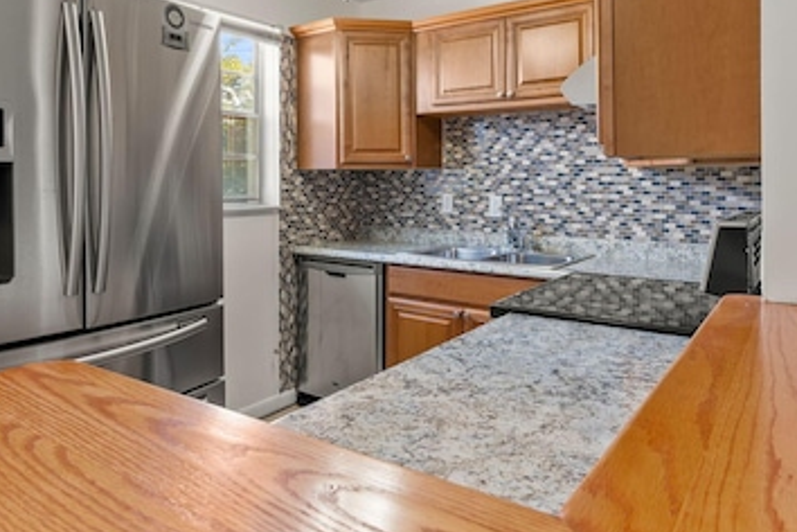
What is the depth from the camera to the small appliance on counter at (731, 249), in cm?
189.2
